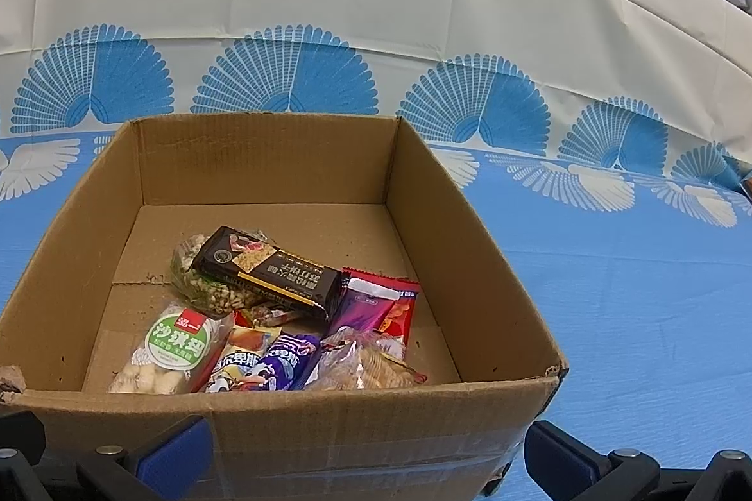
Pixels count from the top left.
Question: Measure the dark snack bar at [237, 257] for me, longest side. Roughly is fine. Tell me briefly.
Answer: 11 cm or so.

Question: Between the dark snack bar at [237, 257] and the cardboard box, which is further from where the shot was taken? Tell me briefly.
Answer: The cardboard box, it's more distant.

